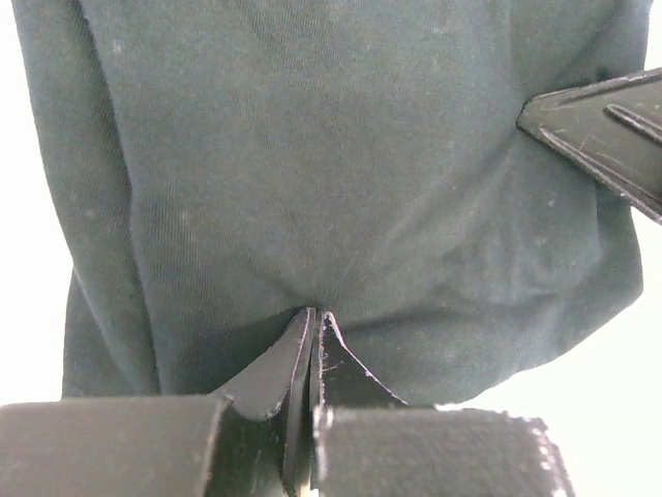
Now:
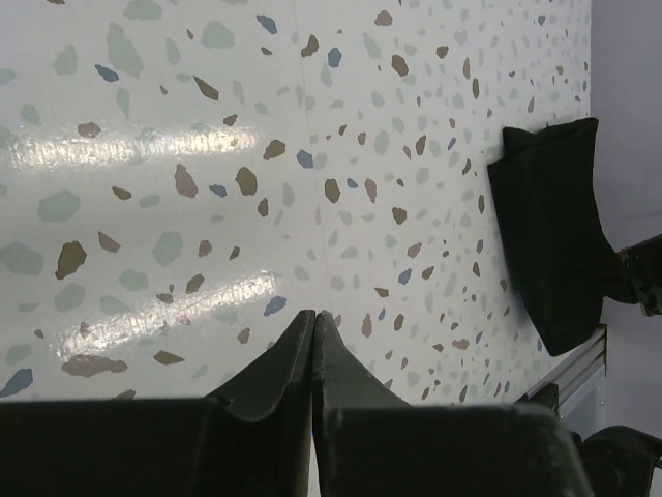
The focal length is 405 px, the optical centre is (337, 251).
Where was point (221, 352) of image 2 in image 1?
out of view
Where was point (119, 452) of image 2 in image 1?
on the gripper
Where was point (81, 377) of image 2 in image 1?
out of view
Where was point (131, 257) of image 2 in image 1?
hidden
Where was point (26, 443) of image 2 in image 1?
on the gripper
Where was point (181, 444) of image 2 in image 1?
on the gripper
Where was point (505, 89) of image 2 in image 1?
out of view
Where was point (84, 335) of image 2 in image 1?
out of view
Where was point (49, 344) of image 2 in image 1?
out of view
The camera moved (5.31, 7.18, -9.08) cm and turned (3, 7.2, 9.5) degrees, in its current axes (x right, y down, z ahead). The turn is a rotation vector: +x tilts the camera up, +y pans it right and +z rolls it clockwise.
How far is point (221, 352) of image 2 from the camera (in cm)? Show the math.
Same point in image 1: out of view, so can't triangulate
Estimated depth ≈ 26.6 cm
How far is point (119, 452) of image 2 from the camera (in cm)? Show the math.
Same point in image 1: it moves with the camera, so can't triangulate
Estimated depth ≈ 3.1 cm
